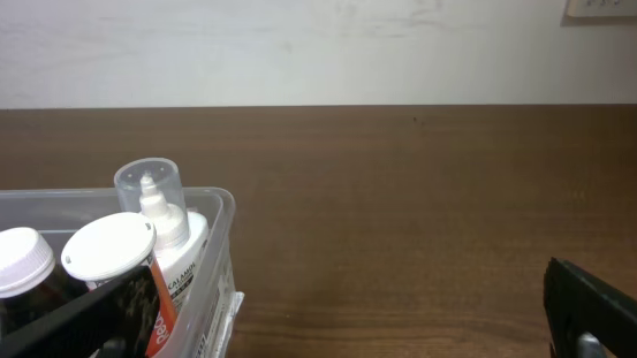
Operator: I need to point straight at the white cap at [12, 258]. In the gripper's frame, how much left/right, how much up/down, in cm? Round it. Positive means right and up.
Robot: (-16, -5)
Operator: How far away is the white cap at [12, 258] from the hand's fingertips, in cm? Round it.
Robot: 18
